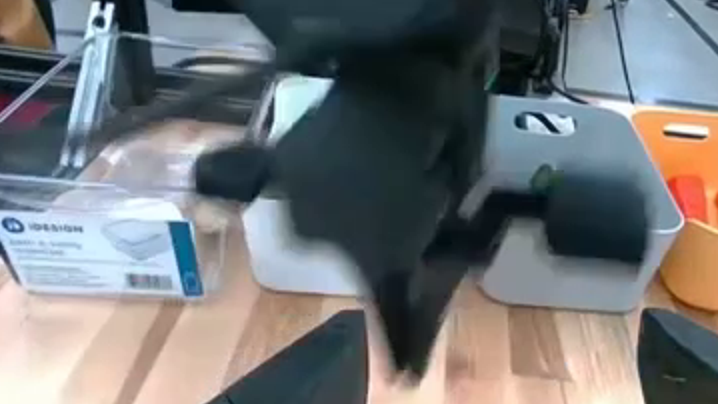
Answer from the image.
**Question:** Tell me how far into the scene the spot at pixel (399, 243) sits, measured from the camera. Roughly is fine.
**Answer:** 0.20 m

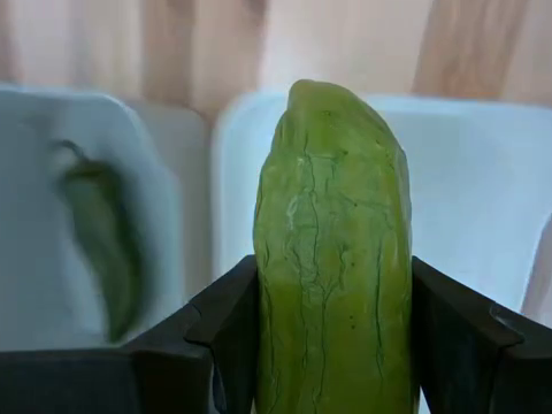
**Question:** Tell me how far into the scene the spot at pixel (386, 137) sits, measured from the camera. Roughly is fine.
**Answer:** 0.09 m

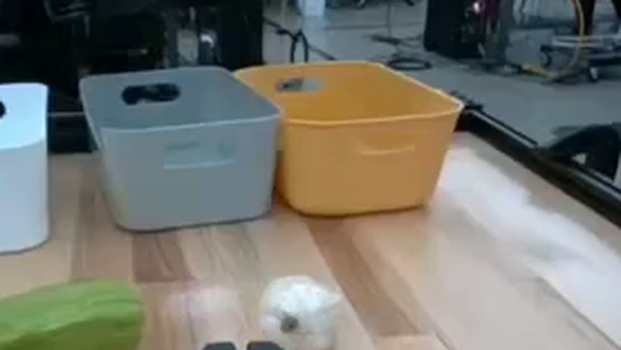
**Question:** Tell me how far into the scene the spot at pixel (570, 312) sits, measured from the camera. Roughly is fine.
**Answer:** 0.45 m

